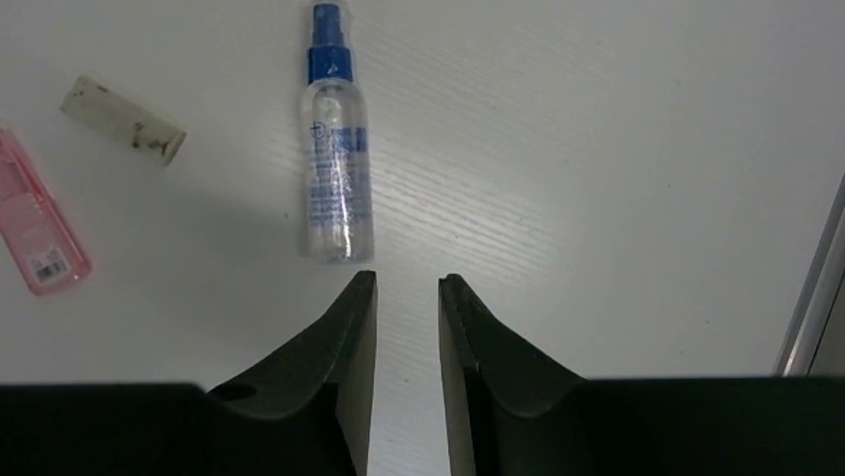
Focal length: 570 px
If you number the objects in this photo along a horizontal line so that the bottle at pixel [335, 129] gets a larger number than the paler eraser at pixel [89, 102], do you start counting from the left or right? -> left
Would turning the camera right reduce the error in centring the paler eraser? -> no
